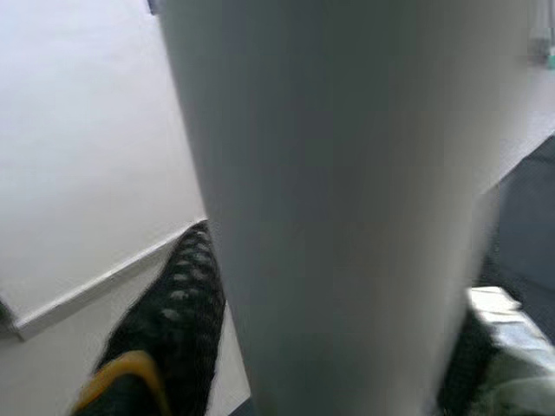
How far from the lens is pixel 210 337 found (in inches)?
2.60

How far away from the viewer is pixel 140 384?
55 millimetres

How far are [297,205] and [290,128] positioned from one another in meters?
0.012

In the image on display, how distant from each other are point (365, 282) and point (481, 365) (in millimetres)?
25

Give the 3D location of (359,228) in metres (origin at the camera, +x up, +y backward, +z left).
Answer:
(-0.004, -0.054, -0.012)

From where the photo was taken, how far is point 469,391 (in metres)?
0.062

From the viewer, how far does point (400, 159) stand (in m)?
0.050

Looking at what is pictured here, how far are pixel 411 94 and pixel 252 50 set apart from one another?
0.022 m

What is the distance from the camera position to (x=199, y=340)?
6.4cm

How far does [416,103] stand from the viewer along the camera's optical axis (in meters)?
0.047

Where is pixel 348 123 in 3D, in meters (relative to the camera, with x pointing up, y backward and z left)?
(0.011, -0.048, -0.009)

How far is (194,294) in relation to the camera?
6.7 centimetres

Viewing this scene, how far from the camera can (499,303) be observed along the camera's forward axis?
0.211 ft

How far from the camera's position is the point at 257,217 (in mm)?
58

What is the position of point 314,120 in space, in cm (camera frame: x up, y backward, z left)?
(1.1, -4.8, -0.5)

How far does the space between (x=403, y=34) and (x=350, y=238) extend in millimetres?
30
